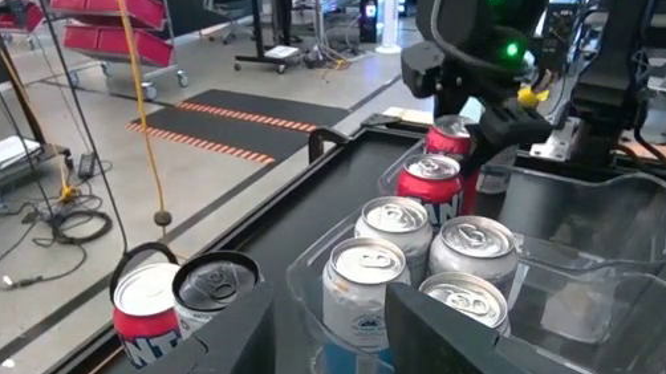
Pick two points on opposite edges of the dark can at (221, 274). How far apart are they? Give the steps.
True size ≈ 5.5 cm
Edges: (175, 308), (247, 256)
Size in the image = sqrt((247 - 175)^2 + (308 - 256)^2) = 89 px
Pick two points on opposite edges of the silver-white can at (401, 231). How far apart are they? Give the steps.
True size ≈ 6.8 cm
Edges: (368, 203), (428, 253)
Size in the image = sqrt((428 - 368)^2 + (253 - 203)^2) = 78 px
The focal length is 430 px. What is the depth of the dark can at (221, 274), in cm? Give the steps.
Distance = focal length * true size / size in the image = 430 * 5.5 / 89 = 26.6 cm
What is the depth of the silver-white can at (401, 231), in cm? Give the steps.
Distance = focal length * true size / size in the image = 430 * 6.8 / 78 = 37.5 cm
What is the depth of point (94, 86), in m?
4.257
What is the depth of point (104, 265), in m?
1.942
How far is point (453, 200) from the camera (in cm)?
42.4
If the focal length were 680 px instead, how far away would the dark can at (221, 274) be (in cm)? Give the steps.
Distance = focal length * true size / size in the image = 680 * 5.5 / 89 = 42.0 cm
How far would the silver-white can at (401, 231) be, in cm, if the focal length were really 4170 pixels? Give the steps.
Distance = focal length * true size / size in the image = 4170 * 6.8 / 78 = 363.5 cm
